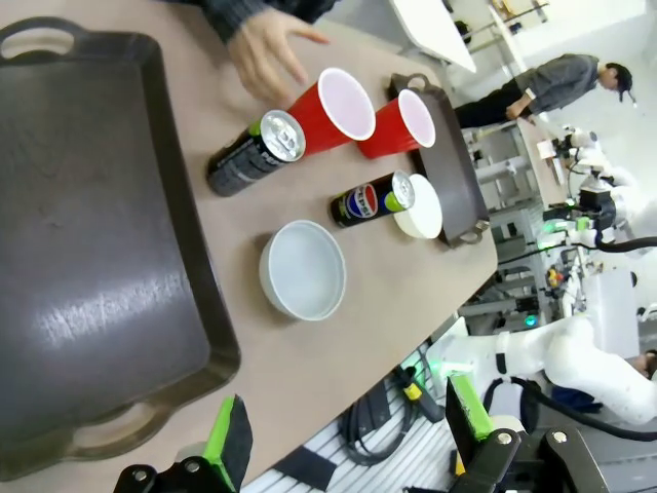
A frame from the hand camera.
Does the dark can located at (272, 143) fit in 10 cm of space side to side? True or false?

True

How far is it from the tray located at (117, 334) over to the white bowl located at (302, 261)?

23.7 cm

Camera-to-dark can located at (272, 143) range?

32.9 cm

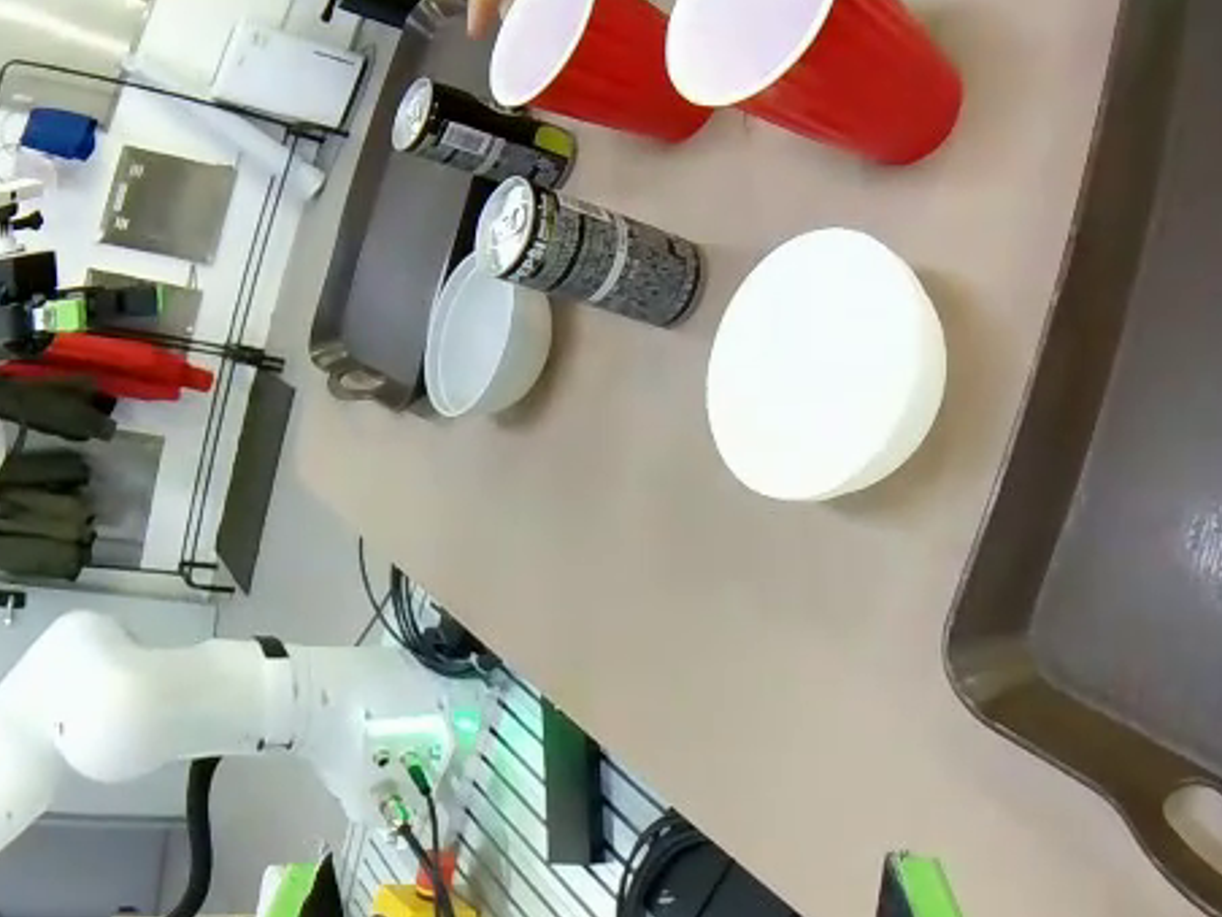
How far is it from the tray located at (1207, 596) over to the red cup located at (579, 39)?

38.3 cm

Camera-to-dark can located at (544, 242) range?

44.6 cm

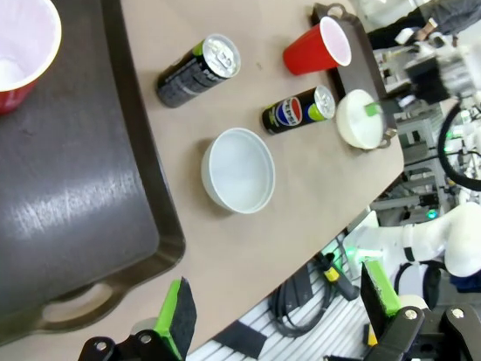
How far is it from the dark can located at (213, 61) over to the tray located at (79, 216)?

22.3 cm

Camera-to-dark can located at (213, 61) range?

32.7 cm

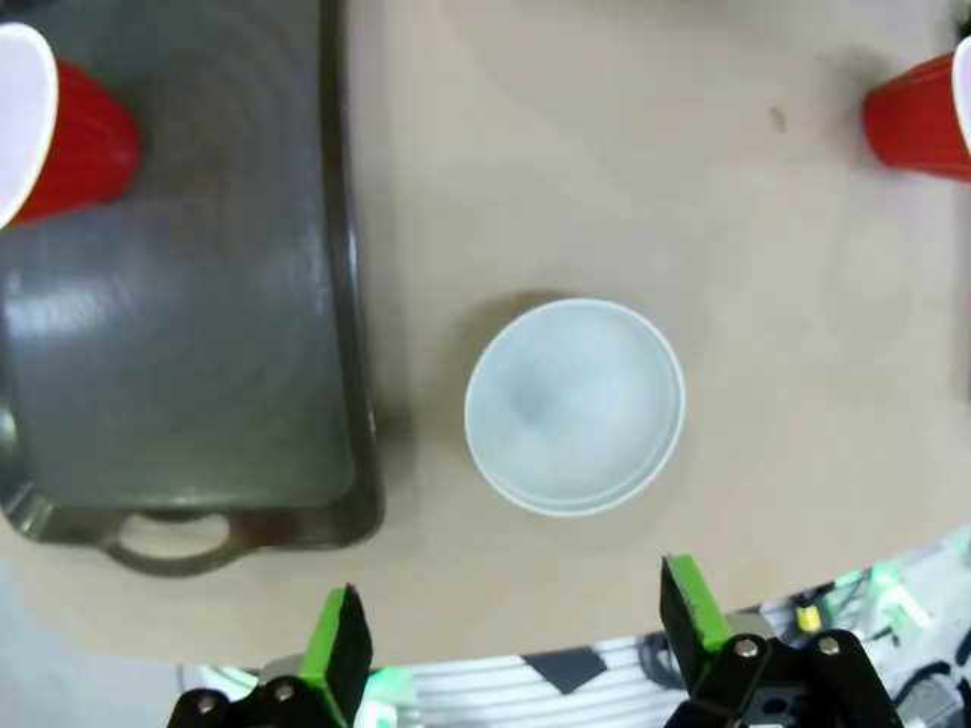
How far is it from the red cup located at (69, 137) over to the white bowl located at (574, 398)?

28.2 cm

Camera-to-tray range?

28.4 cm

